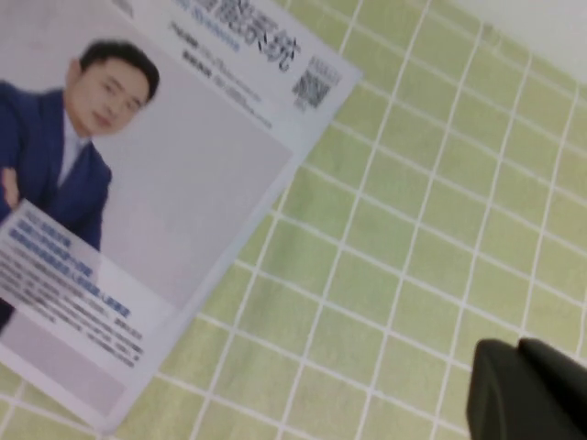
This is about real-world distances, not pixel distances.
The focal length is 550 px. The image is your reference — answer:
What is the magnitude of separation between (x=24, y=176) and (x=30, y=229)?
32 millimetres

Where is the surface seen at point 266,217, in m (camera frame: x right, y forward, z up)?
(-0.017, 0.370, 0.010)

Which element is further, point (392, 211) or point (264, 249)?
point (392, 211)

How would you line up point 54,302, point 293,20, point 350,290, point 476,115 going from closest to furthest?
point 54,302 < point 350,290 < point 293,20 < point 476,115

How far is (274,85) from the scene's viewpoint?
39.1 cm

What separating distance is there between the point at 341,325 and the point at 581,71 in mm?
302

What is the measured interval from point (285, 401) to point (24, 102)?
0.796 ft

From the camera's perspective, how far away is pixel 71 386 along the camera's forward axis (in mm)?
313

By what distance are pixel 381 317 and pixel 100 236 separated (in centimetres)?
18.8

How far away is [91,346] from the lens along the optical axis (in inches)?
12.63

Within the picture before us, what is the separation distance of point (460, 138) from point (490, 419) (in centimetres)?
35.3

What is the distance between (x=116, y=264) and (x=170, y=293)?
3.6 centimetres

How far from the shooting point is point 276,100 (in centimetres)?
38.9

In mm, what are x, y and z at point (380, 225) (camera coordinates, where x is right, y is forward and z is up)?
(62, 393, 4)

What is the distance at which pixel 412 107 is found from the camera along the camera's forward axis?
42.1cm

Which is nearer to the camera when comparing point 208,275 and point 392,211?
point 208,275

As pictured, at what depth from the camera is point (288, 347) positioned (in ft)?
1.161

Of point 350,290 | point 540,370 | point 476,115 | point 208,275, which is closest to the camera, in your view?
point 540,370

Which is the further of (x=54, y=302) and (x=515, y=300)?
(x=515, y=300)

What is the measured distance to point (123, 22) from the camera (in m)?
0.367

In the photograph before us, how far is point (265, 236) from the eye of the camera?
36.7 cm

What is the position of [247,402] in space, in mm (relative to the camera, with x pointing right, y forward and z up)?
(-27, 339, -104)

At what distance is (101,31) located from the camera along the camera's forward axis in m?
0.362
